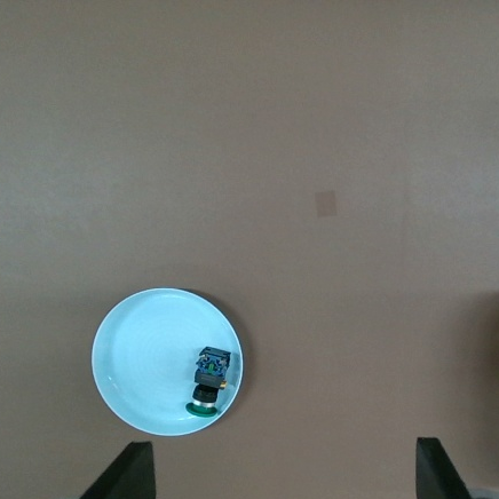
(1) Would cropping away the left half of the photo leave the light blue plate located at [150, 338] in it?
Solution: no
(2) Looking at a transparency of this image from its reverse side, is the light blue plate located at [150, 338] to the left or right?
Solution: right
